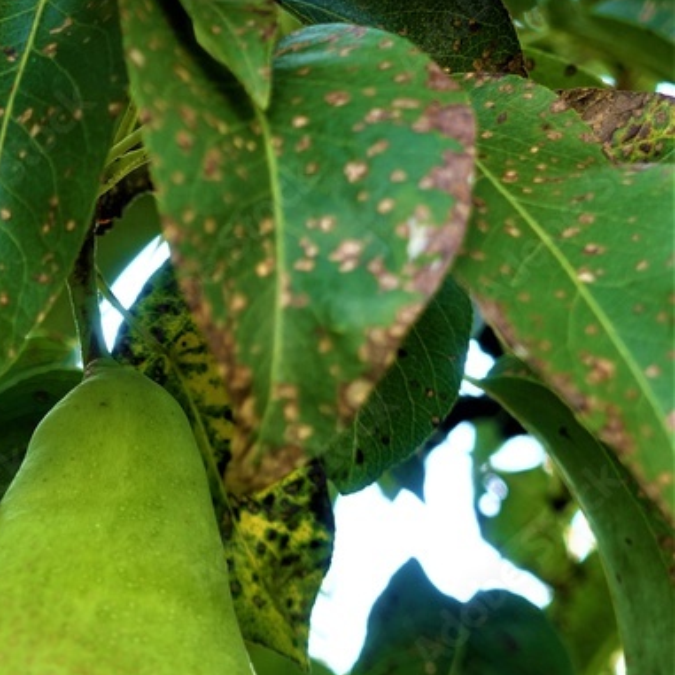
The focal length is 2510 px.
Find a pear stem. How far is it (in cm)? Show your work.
Location: (87, 303)
Edges: (89, 234), (91, 364)
Size in pixels = √((91 - 89)² + (364 - 234)²) = 130 px
Real size ≈ 1.9 cm
Distance from the camera = focal length · real size / size in pixels = 2510 · 1.9 / 130 = 36.7 cm
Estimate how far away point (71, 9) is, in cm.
32.9
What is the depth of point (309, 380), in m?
0.283
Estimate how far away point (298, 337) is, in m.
0.284
